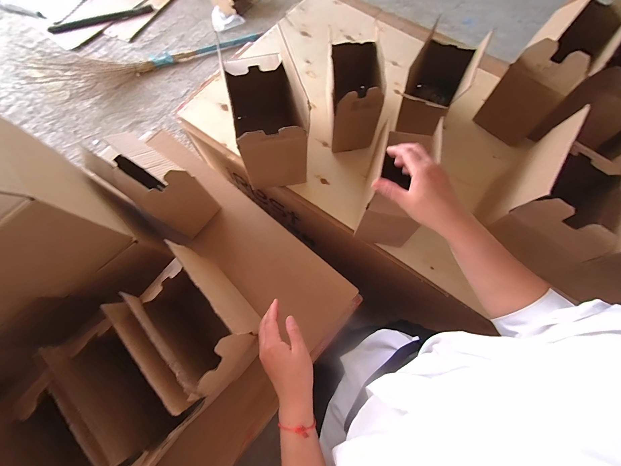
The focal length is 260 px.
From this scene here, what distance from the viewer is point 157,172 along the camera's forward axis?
472mm

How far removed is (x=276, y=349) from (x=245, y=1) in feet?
9.333

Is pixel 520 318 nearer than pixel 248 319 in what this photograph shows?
Yes

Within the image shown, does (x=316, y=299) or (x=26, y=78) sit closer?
(x=316, y=299)

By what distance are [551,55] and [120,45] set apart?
270.0 centimetres

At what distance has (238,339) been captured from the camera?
0.378 metres

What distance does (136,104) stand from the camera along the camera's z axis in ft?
5.986

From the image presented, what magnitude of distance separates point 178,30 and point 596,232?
279.6 cm

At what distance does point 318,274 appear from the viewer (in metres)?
0.551

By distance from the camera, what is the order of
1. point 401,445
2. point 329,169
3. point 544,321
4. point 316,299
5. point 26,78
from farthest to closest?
point 26,78 > point 329,169 > point 316,299 > point 544,321 > point 401,445

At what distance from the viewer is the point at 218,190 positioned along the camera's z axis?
632mm

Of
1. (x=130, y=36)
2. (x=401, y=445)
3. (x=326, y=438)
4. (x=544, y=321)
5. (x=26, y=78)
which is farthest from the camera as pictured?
(x=130, y=36)

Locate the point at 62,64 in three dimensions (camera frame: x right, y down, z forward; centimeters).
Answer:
(-169.9, -115.8, 179.0)

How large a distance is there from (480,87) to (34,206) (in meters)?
1.011

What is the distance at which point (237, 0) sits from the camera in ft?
7.149

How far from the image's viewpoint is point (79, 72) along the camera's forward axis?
179.8cm

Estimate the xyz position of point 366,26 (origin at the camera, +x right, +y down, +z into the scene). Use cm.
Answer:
(17.7, -65.5, 82.7)

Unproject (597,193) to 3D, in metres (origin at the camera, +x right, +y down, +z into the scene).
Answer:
(0.475, -0.066, 0.431)

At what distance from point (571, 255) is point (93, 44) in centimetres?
302.2

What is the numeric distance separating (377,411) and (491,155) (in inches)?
27.21

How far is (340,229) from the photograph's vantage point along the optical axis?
613 mm

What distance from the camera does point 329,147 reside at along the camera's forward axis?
674mm

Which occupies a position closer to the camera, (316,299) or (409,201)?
(409,201)
